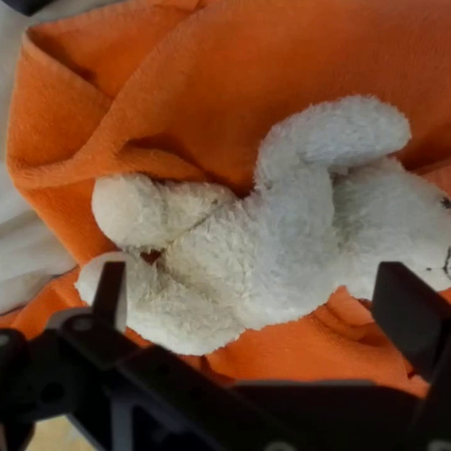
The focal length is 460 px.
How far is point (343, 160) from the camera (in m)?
0.232
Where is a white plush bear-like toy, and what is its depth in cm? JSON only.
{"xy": [294, 237], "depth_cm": 21.4}
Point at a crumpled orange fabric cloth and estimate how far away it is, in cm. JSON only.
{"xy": [287, 57], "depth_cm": 24.1}
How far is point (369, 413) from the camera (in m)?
0.087
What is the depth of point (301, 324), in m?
0.290
